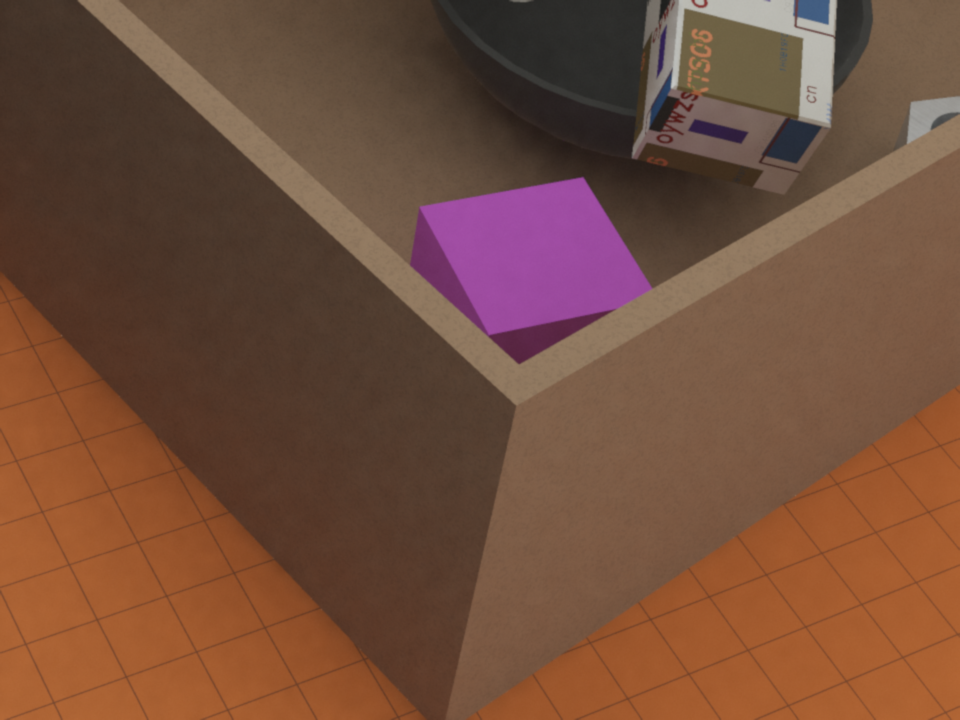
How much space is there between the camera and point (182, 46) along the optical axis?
672 mm

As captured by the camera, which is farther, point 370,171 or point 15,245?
point 370,171

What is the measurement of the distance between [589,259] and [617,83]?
0.139 m

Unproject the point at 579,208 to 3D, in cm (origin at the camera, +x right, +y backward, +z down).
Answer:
(2.7, -57.3, -4.1)

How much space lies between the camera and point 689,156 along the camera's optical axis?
59.5 centimetres

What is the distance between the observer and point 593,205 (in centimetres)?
57.4

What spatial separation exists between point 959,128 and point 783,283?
0.214 ft

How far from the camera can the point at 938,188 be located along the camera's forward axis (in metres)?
0.510

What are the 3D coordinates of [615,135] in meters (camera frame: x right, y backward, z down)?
(0.040, -0.620, -0.065)

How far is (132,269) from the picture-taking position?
0.534 meters

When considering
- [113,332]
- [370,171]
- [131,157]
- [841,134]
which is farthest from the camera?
[841,134]

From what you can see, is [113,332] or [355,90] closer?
[113,332]

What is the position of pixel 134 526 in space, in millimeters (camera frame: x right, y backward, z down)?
(-89, -545, 43)

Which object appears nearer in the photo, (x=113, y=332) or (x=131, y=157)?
(x=131, y=157)

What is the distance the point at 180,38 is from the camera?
0.674 m

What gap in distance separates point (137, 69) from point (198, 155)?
1.00 inches

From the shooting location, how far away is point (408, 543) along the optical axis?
485 mm

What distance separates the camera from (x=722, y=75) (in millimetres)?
574

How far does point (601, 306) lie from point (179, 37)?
0.655 feet

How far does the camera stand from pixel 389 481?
0.480m

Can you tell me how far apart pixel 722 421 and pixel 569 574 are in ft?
0.170

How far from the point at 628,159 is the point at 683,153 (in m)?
0.071

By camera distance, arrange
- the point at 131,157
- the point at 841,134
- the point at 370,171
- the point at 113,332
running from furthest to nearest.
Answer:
the point at 841,134
the point at 370,171
the point at 113,332
the point at 131,157
